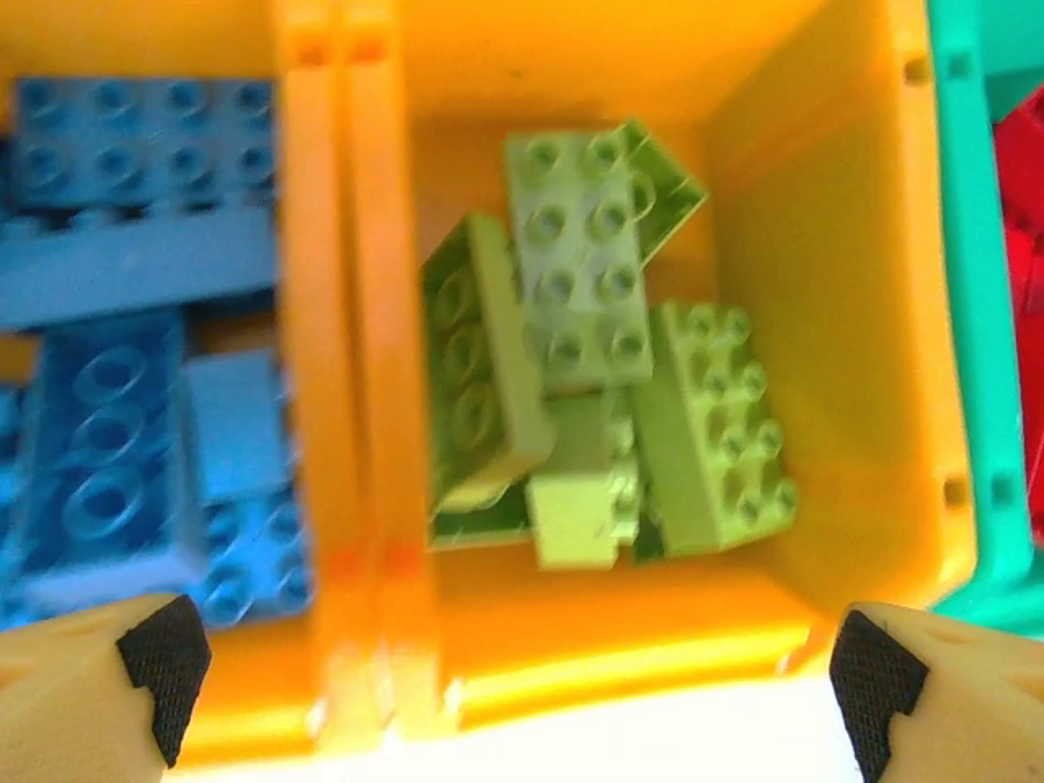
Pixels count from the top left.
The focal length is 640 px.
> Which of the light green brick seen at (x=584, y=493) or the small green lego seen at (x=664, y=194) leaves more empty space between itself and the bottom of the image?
The small green lego.
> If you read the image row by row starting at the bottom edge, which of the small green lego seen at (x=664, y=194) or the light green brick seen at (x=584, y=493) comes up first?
The light green brick.
